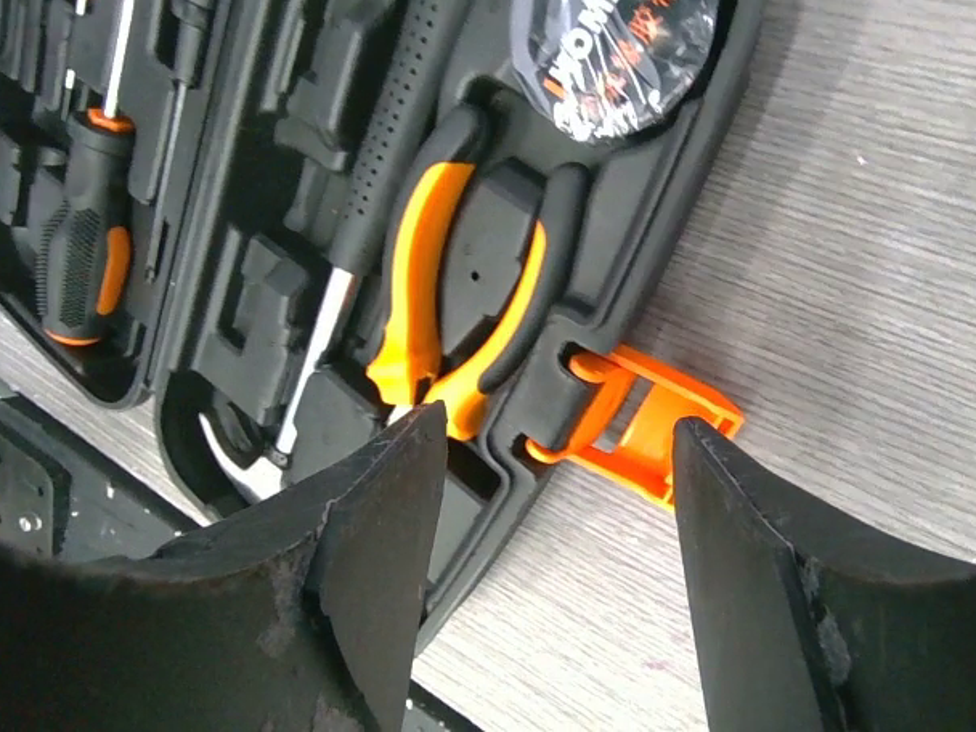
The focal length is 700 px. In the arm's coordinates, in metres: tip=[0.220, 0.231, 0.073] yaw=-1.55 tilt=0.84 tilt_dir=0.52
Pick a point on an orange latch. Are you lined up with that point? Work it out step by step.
Orange latch: pixel (634, 466)
Going straight down, the gripper lands at: (639, 386)
Gap right in the image ≈ -0.002 m
Gap up in the image ≈ -0.024 m
Image right, in the arm's axes = (cos(yaw), sin(yaw)) = (cos(-1.55), sin(-1.55)) = (0.021, -1.000)
Image up, in the arm's axes = (-sin(yaw), cos(yaw)) = (1.000, 0.021)
Move = gap right · image right + gap up · image up = -0.002 · (0.021, -1.000) + (-0.024) · (1.000, 0.021) = (-0.024, 0.001) m
New position = tip + move = (0.220, 0.231) + (-0.024, 0.001) = (0.196, 0.232) m
Length of the move = √((-0.024)² + 0.001²) = 0.024 m
Lined up (within 0.02 m)? 0.024 ≥ 0.02, so no
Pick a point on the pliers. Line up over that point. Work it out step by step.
Pliers: pixel (403, 370)
Going straight down, the gripper lands at: (639, 386)
Gap right in the image ≈ -0.070 m
Gap up in the image ≈ 0.000 m
Image right, in the arm's axes = (cos(yaw), sin(yaw)) = (cos(-1.55), sin(-1.55)) = (0.021, -1.000)
Image up, in the arm's axes = (-sin(yaw), cos(yaw)) = (1.000, 0.021)
Move = gap right · image right + gap up · image up = -0.070 · (0.021, -1.000) + 0.000 · (1.000, 0.021) = (-0.001, 0.070) m
New position = tip + move = (0.220, 0.231) + (-0.001, 0.070) = (0.219, 0.301) m
Length of the move = √((-0.001)² + 0.070²) = 0.070 m
Lined up already (within 0.02 m)? 0.070 ≥ 0.02, so no
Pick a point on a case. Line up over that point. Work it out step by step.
Case: pixel (342, 50)
Going straight down, the gripper lands at: (639, 386)
Gap right in the image ≈ -0.087 m
Gap up in the image ≈ 0.093 m
Image right, in the arm's axes = (cos(yaw), sin(yaw)) = (cos(-1.55), sin(-1.55)) = (0.021, -1.000)
Image up, in the arm's axes = (-sin(yaw), cos(yaw)) = (1.000, 0.021)
Move = gap right · image right + gap up · image up = -0.087 · (0.021, -1.000) + 0.093 · (1.000, 0.021) = (0.091, 0.089) m
New position = tip + move = (0.220, 0.231) + (0.091, 0.089) = (0.311, 0.320) m
Length of the move = √(0.091² + 0.089²) = 0.127 m
Lined up already (within 0.02 m)? 0.127 ≥ 0.02, so no
